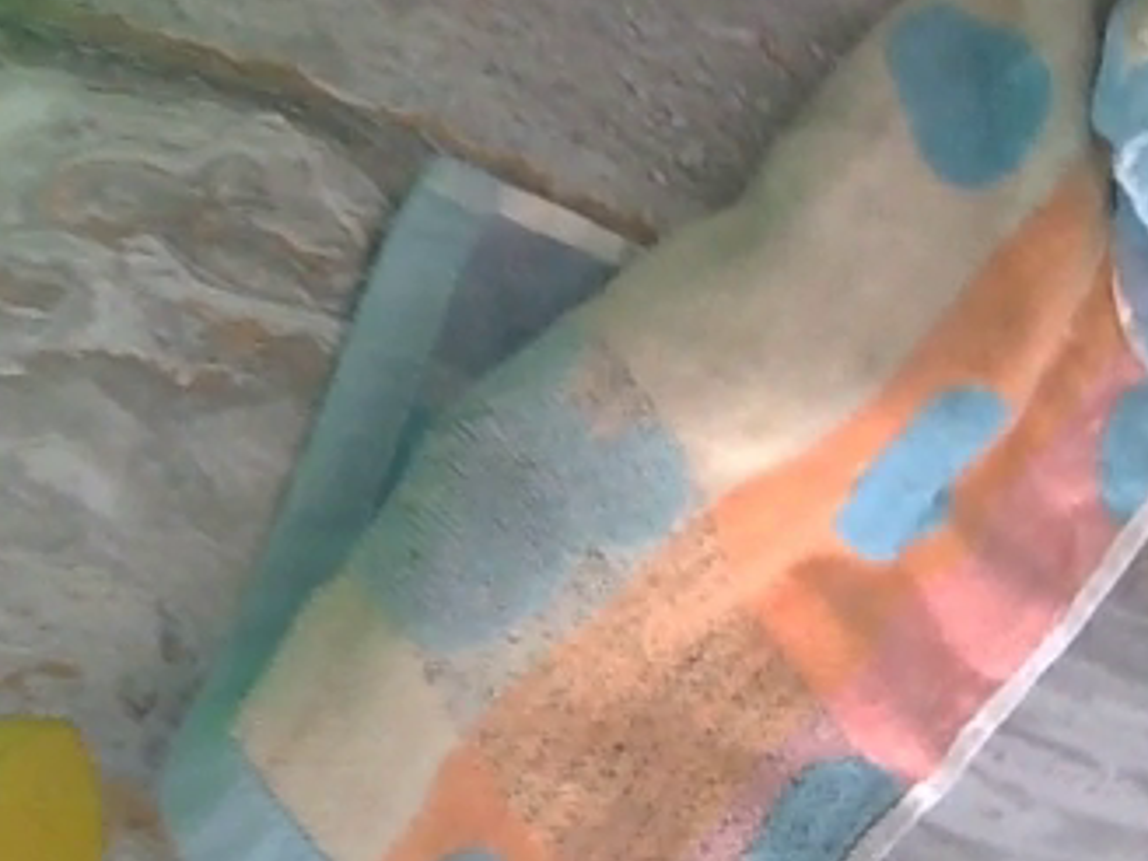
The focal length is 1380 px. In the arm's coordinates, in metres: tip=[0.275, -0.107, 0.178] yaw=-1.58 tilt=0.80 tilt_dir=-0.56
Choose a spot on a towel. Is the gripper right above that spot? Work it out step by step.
Towel: at (684, 544)
Where the gripper would land: (316, 674)
Offset right in the picture ≈ 0.066 m
Offset up in the picture ≈ 0.020 m
Picture right, in the arm's axes = (cos(yaw), sin(yaw)) = (cos(-1.58), sin(-1.58)) = (-0.009, -1.000)
Picture up, in the arm's axes = (-sin(yaw), cos(yaw)) = (1.000, -0.009)
Move = offset right × picture right + offset up × picture up = 0.066 × (-0.009, -1.000) + 0.020 × (1.000, -0.009) = (0.019, -0.066) m
Target = tip + move = (0.275, -0.107) + (0.019, -0.066) = (0.294, -0.173) m
Distance to move = √(0.019² + (-0.066)²) = 0.069 m
Lined up (within 0.02 m)? 0.069 ≥ 0.02, so no
